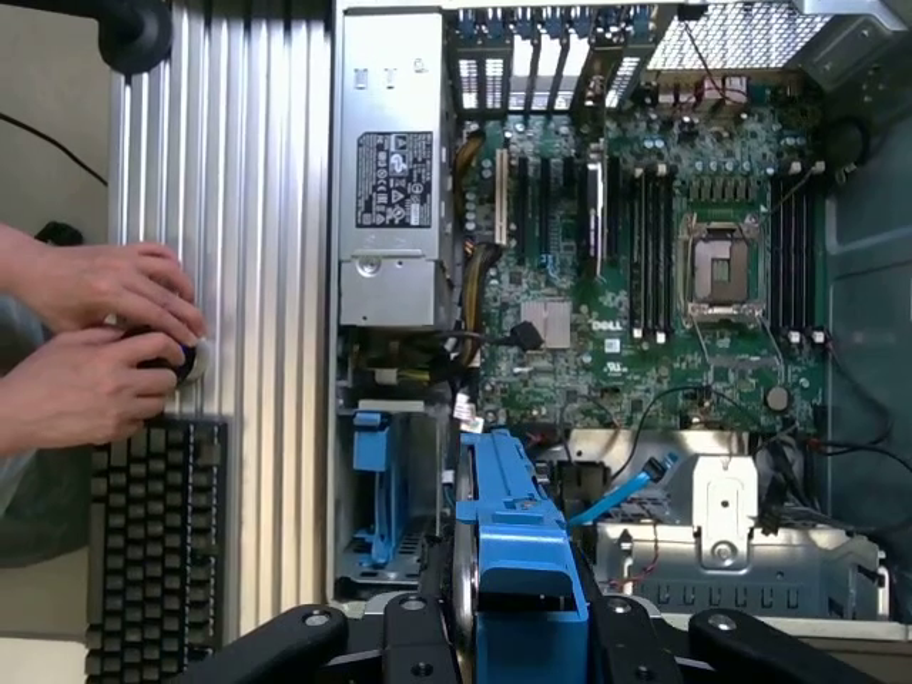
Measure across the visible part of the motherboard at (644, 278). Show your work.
Actual span ≈ 27.2 cm
Opposite edges: (644, 110), (644, 409)
Span in the image = 409 − 110 = 299 px
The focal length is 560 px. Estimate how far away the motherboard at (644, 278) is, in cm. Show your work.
Distance = focal length × actual span ÷ span in the image = 560 × 27.2 ÷ 299 = 50.9 cm
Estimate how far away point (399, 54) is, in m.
0.372
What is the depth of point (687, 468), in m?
0.435
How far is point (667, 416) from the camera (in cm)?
50.6
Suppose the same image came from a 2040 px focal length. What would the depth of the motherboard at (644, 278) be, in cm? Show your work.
Distance = focal length × actual span ÷ span in the image = 2040 × 27.2 ÷ 299 = 185.6 cm
